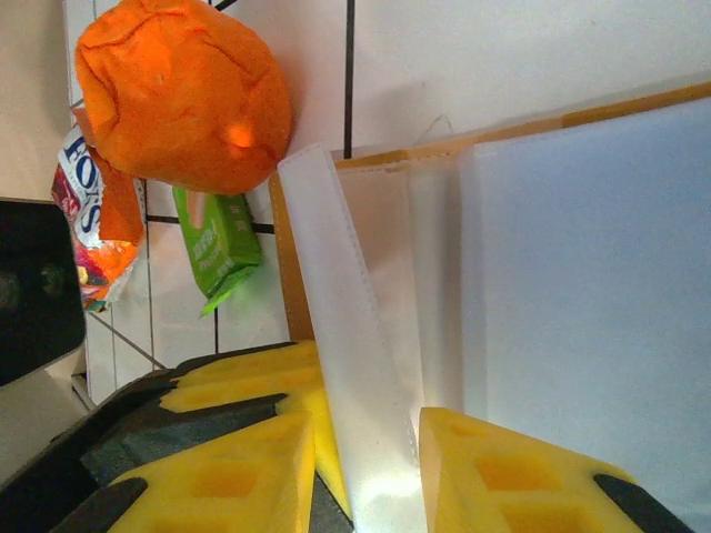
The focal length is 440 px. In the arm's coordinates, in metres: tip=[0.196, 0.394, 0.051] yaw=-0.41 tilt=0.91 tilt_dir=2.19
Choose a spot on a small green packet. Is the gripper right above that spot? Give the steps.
Small green packet: at (216, 222)
Spot straight below the gripper: (467, 392)
Gap right in the picture ≈ -0.111 m
Gap up in the picture ≈ 0.051 m
Picture right, in the arm's axes = (cos(yaw), sin(yaw)) = (cos(-0.41), sin(-0.41)) = (0.917, -0.399)
Picture up, in the arm's axes = (-sin(yaw), cos(yaw)) = (0.399, 0.917)
Move = gap right × picture right + gap up × picture up = -0.111 × (0.917, -0.399) + 0.051 × (0.399, 0.917) = (-0.081, 0.091) m
Goal = tip + move = (0.196, 0.394) + (-0.081, 0.091) = (0.115, 0.485) m
Distance to move = √((-0.081)² + 0.091²) = 0.122 m
Lined up (within 0.02 m)? 0.122 ≥ 0.02, so no
